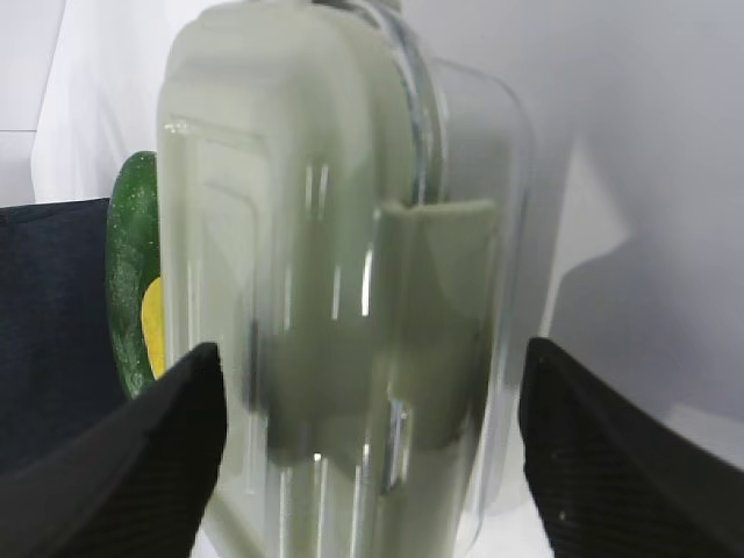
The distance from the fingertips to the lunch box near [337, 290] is 0.037 m.
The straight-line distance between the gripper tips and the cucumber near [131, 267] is 0.222 m.
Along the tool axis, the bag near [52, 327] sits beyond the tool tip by 0.225 m.
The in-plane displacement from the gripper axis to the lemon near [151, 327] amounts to 0.093 m left and 0.058 m down.
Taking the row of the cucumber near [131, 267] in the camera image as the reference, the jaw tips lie below it.
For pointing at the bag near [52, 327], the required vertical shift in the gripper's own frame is down.
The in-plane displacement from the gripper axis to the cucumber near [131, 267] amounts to 0.122 m left and 0.056 m down.
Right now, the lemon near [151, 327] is 0.162 m from the gripper tips.
